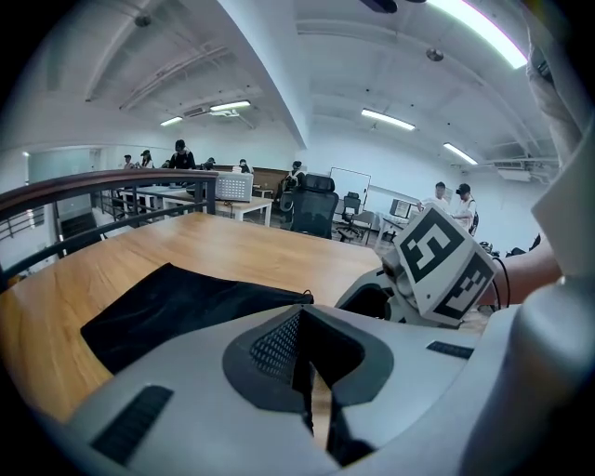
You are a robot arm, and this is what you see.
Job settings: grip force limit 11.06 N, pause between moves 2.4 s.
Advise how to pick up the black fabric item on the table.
Pinch a fold of the fabric and lift it slowly so it doesn't slip out or drag.

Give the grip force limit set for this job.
11.06 N

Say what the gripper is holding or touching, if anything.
The gripper's jaws don't appear to be holding anything.

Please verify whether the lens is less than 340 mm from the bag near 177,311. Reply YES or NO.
YES.

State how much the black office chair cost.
Can't tell from the photo.

